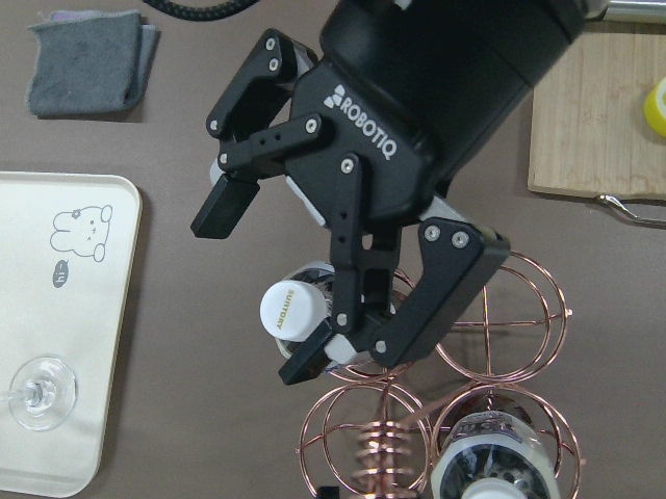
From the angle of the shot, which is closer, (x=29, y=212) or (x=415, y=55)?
(x=415, y=55)

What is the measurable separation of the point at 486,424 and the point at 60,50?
1.881 feet

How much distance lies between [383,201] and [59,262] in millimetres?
433

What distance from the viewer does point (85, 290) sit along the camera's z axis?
48.1 cm

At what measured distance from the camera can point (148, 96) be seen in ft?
1.718

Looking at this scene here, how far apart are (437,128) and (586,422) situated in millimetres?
355

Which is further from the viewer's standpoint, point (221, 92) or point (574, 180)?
point (221, 92)

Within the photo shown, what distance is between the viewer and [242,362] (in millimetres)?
451

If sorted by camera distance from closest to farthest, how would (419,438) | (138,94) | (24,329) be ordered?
(419,438) < (24,329) < (138,94)

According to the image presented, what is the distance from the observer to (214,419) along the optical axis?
443 mm

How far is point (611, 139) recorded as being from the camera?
1.468 ft

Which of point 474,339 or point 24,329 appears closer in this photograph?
point 474,339

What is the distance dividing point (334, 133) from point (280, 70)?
0.041 meters

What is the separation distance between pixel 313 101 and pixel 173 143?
36.2cm

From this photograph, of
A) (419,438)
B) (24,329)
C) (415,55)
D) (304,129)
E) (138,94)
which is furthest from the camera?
(138,94)

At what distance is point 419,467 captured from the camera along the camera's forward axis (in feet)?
1.367

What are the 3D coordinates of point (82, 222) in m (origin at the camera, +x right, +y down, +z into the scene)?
(-0.258, -0.030, 0.497)

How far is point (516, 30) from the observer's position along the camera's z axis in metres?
0.156

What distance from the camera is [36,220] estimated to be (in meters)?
0.504

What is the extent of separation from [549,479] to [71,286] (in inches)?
17.70

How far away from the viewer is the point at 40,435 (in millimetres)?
455

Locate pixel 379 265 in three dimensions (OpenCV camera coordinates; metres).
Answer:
(0.018, 0.005, 0.194)

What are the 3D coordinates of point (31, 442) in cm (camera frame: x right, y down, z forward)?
(-28.5, 17.9, 45.4)
